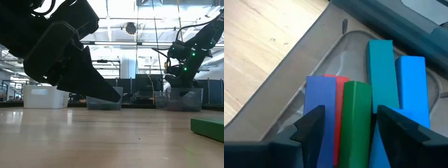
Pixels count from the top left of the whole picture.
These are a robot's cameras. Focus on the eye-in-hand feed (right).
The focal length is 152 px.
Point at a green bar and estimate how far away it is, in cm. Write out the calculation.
Pixel: (356, 122)
Opposite edges: (341, 124), (370, 126)
Size in the image = √((370 − 341)² + (126 − 124)²) = 29 px
Physical size ≈ 2.3 cm
Distance = focal length × physical size / size in the image = 152 × 2.3 / 29 = 12.1 cm
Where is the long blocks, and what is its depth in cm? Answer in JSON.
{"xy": [382, 74], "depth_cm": 13.7}
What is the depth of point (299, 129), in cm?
6.9
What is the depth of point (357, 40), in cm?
16.7
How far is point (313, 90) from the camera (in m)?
0.113
